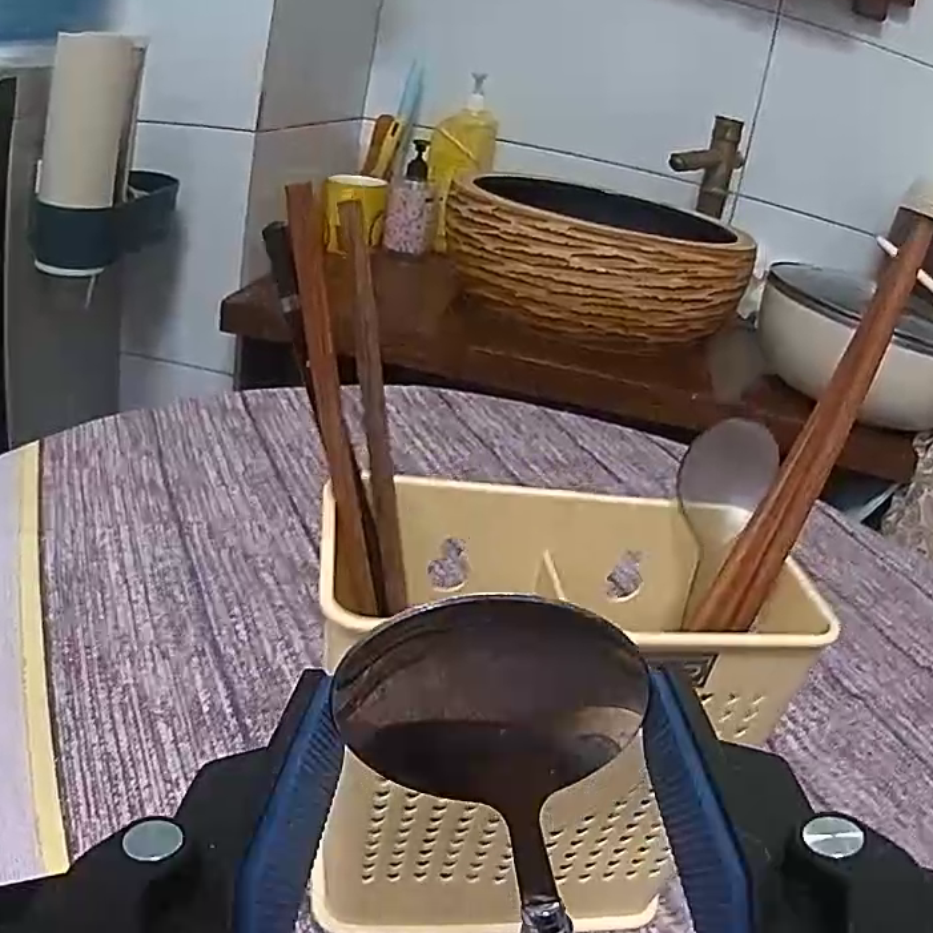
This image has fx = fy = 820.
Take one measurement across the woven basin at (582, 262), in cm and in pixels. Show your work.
Real size ≈ 34.0 cm
Opposite edges: (447, 235), (740, 296)
Size in the image = √((740 − 447)² + (296 − 235)²) = 299 px
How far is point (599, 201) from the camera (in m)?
1.115
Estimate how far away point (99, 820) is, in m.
0.272
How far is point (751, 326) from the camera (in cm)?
110.8
